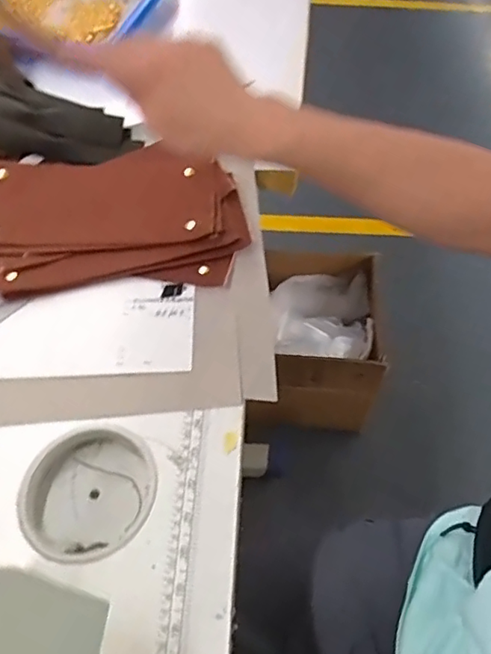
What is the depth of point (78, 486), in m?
0.457
